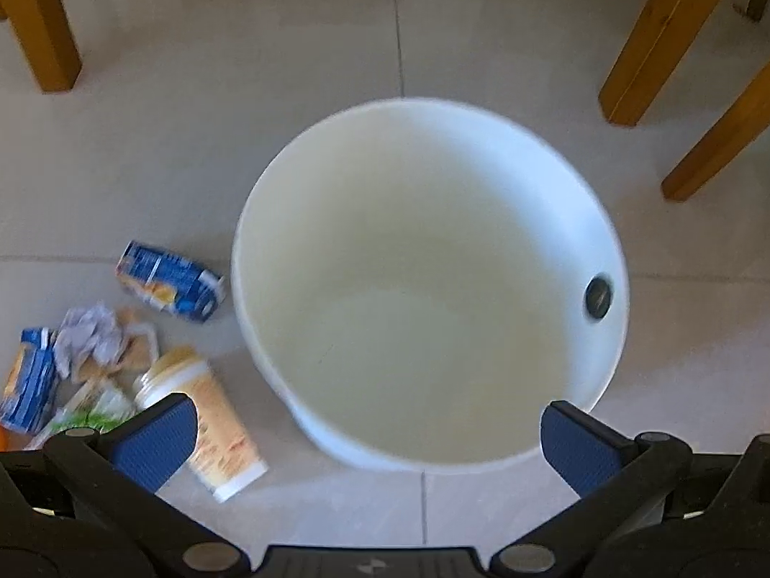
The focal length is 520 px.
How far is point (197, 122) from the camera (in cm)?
60.1
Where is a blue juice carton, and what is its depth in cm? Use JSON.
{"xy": [171, 282], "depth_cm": 46.5}
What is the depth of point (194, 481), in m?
0.427
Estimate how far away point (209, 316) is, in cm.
48.6
